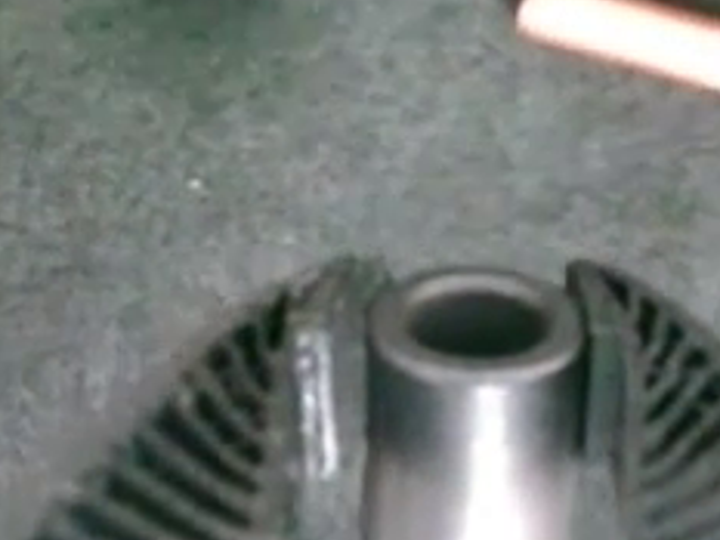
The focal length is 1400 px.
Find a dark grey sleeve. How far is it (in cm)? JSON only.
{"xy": [465, 482], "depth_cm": 12.0}
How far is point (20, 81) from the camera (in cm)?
19.7
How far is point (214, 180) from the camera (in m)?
0.20
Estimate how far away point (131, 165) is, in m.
0.20
